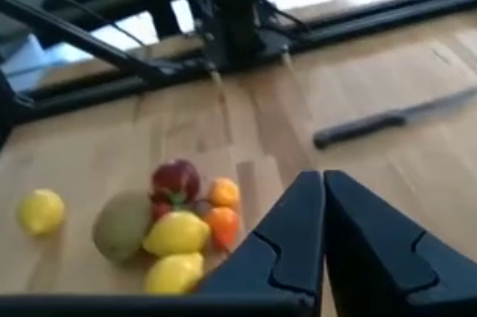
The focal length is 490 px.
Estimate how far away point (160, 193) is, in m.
0.478
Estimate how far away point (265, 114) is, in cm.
61.5
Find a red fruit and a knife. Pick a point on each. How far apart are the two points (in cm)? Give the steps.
Red fruit: pixel (175, 181), depth ≈ 48.1 cm
Knife: pixel (391, 119), depth ≈ 54.6 cm
Gap in the image plane ≈ 23.3 cm
Depth gap = 54.6 - 48.1 = 6.5 cm
Distance = √(gap in the image plane² + depth gap²) = √(23.3² + 6.5²) = 24.2 cm
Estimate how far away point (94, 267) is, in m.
0.453
